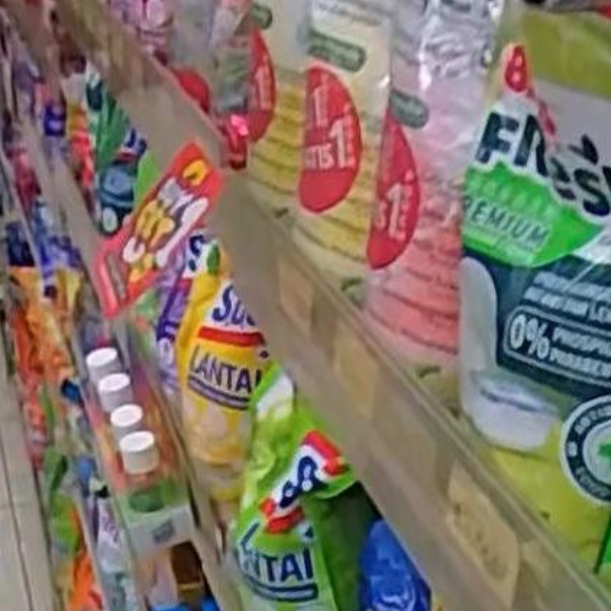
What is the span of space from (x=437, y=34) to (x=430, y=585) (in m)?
0.253

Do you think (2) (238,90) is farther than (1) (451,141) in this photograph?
Yes

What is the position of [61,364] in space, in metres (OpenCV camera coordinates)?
(-0.460, 0.111, 2.123)

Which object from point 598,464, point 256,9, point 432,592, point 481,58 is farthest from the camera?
point 256,9

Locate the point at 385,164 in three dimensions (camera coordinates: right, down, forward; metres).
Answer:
(0.034, -0.060, 0.487)

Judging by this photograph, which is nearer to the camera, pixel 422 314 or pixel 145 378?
pixel 422 314

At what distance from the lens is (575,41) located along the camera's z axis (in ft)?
1.109

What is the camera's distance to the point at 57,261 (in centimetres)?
207.9

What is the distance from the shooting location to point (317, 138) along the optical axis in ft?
1.897

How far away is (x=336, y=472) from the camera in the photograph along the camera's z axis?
580mm

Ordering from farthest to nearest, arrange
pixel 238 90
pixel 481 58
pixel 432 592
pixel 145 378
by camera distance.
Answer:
1. pixel 145 378
2. pixel 238 90
3. pixel 432 592
4. pixel 481 58

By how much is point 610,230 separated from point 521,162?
0.055 metres

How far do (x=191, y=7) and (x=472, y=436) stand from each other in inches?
25.36

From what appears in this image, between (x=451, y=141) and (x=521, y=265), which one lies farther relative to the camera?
(x=451, y=141)

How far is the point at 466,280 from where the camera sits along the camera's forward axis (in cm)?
41.9

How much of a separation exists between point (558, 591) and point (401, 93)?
21.5 centimetres

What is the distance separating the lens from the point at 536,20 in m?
0.354

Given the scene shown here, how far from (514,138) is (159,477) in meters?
0.567

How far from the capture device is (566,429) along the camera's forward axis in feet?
1.200

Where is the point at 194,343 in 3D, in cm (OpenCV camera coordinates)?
(-8.5, 3.0, 86.5)

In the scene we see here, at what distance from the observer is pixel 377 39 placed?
0.539 meters

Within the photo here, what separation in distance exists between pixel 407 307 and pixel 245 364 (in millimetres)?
362

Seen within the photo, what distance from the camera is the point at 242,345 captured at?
83.3cm
